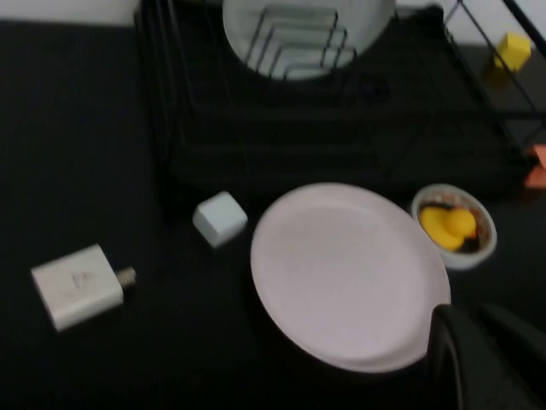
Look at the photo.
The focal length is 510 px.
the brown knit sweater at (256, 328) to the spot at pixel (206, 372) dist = Can't see any brown knit sweater.
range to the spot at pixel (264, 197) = 50.8 cm.
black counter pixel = (77, 154)
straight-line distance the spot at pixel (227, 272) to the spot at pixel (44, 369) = 16.1 cm.
